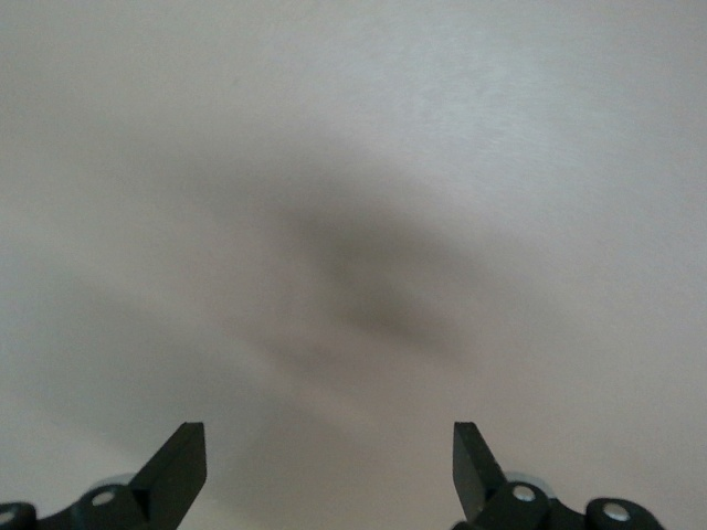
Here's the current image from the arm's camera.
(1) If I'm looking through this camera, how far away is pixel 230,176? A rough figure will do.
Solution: about 0.27 m
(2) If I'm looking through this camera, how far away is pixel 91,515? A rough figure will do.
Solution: about 0.10 m
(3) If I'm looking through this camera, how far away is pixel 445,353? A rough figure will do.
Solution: about 0.28 m
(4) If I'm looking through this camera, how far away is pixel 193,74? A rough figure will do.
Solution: about 0.25 m
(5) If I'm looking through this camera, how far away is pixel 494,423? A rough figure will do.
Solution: about 0.29 m
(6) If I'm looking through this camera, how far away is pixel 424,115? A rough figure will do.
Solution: about 0.24 m
